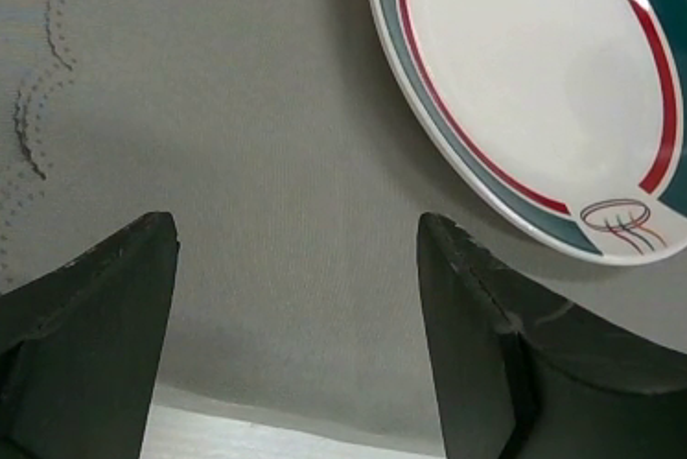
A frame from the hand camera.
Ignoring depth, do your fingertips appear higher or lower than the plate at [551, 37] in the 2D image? lower
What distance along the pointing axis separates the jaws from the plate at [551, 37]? 15.8 cm
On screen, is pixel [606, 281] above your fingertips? no
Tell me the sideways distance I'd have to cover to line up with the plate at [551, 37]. right by 10.3 cm
